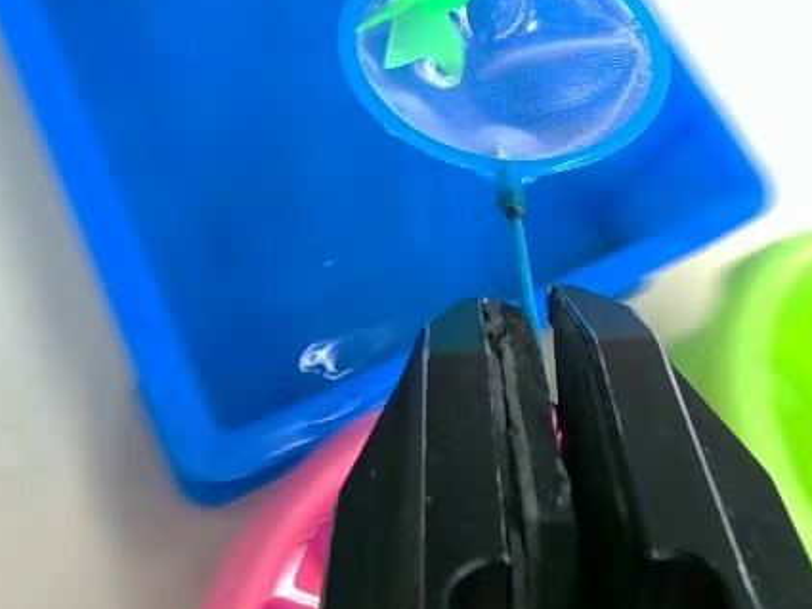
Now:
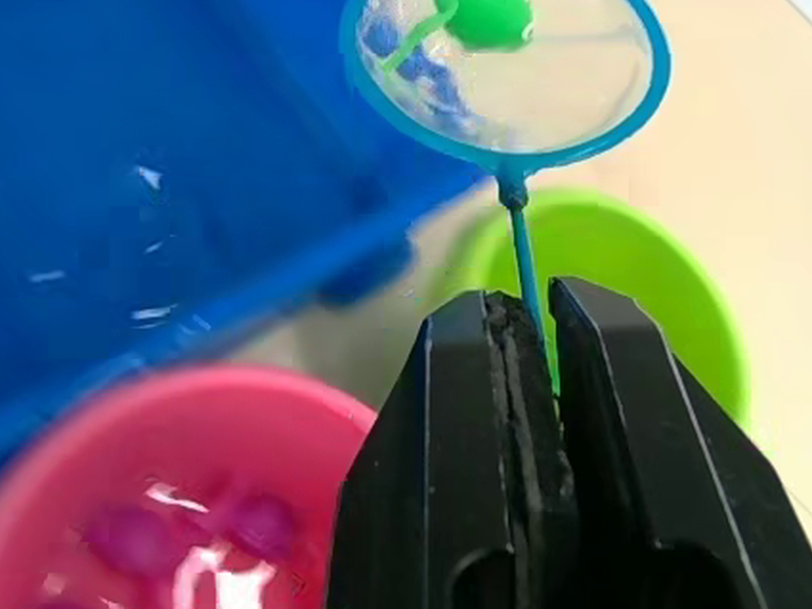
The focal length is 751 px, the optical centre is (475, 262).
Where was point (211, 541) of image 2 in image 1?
hidden
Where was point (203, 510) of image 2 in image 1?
hidden
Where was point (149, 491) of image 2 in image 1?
hidden
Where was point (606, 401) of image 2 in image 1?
on the gripper
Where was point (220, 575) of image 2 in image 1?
out of view
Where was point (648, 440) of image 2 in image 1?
on the gripper
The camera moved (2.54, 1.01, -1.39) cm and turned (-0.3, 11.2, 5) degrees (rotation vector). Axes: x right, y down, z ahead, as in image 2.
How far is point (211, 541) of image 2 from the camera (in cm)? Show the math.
Same point in image 1: hidden, so can't triangulate
Depth by eye ≈ 21.8 cm
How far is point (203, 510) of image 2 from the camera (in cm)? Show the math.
Same point in image 1: hidden, so can't triangulate
Depth by eye ≈ 21.7 cm
